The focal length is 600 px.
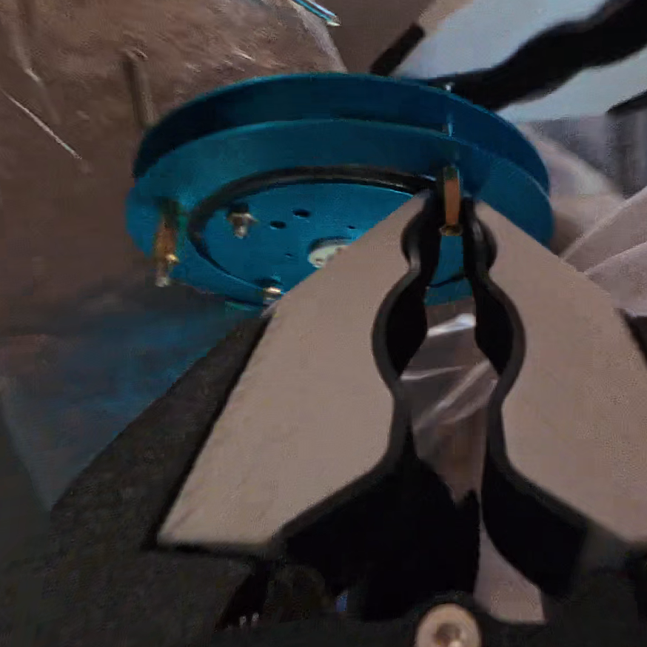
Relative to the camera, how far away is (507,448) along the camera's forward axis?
0.237 ft

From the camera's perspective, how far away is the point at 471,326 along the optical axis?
27.2 cm

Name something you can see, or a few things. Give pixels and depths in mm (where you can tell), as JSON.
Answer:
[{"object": "clear plastic bag", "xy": [54, 44]}, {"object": "blue disc assembly", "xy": [284, 152], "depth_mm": 133}]

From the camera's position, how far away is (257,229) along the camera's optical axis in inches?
6.35

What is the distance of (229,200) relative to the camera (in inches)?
5.88

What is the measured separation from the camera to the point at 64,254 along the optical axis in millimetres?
205

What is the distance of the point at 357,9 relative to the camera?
0.312 meters

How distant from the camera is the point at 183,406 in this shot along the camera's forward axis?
0.087m

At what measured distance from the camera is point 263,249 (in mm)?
172

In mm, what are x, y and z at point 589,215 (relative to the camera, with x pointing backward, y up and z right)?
(-487, 99, 240)

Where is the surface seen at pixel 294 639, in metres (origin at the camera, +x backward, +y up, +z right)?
(-0.057, -0.027, -0.001)
